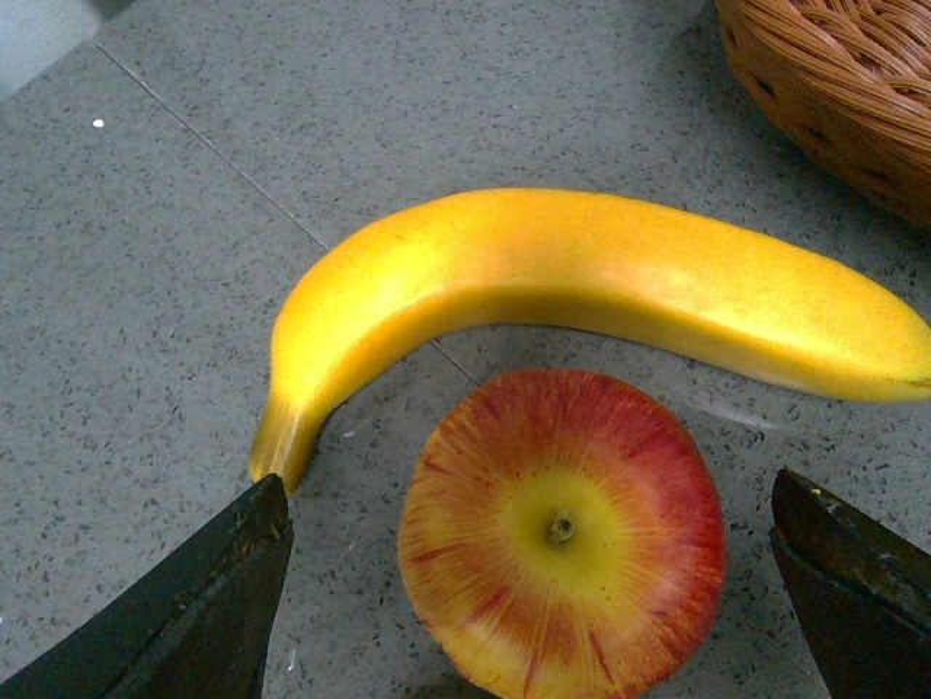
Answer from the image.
Of the left or right border of the picture, which does the yellow banana at (722, 294) sit away from?
a. right
b. left
-> b
Would the test x > width / 2 evaluate to true for the wicker basket at (835, 72)?
a. no
b. yes
-> b
Which vertical edge of the picture, left or right, is furthest from the wicker basket at (835, 72)?
a. left
b. right
-> a
Which way in the image should the apple at (560, 532) be dragged so it ends up nearer the yellow banana at (722, 294), left or right?
a. right
b. left
-> a
If objects were handed over in order from the top of the image to the bottom, which of the apple at (560, 532) or the yellow banana at (722, 294) would be handed over last?
a. the apple
b. the yellow banana
-> a
